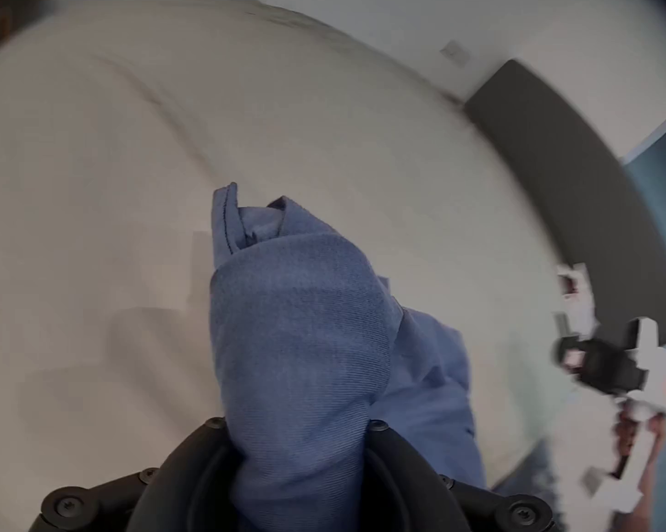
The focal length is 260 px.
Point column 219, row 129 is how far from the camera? Looks like 22.3 cm.
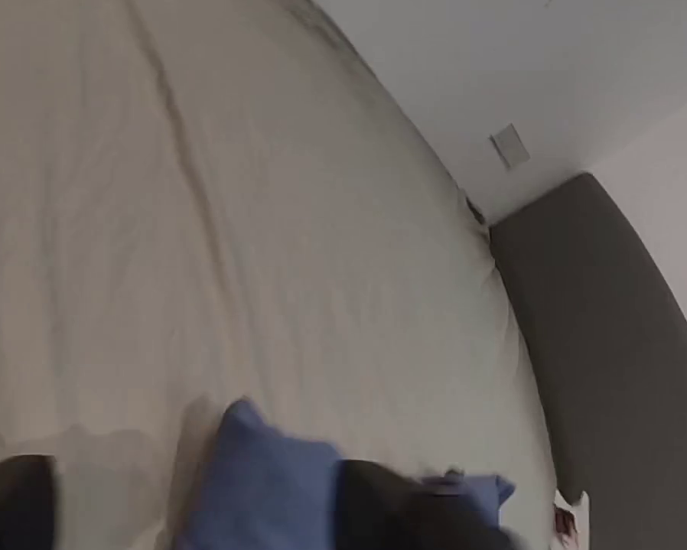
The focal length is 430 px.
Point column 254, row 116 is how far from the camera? Looks like 32.0 cm.
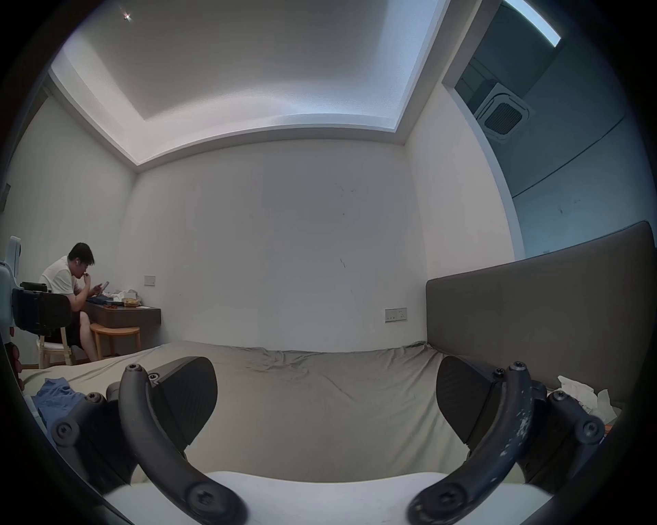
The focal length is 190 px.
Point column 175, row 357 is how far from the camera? Looks like 85.3 cm.
